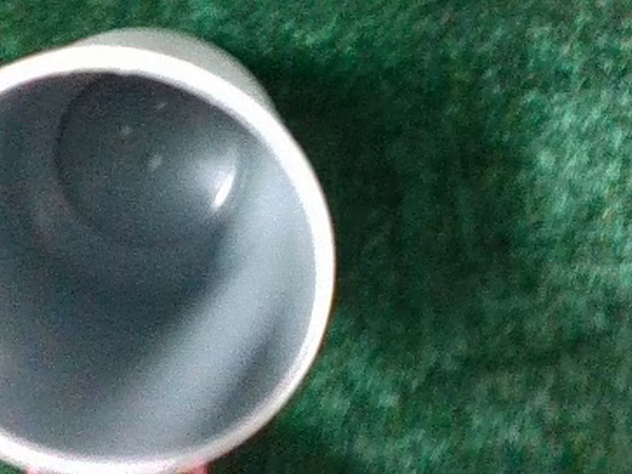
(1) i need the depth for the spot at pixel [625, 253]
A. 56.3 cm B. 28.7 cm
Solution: B
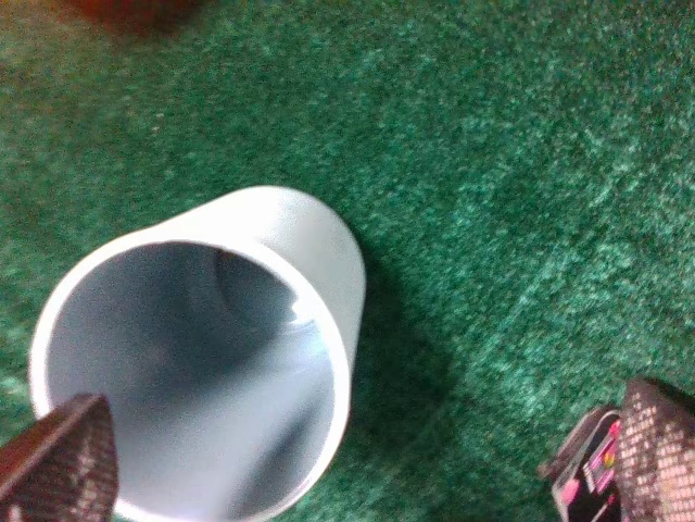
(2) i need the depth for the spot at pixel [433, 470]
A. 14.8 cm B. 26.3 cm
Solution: B
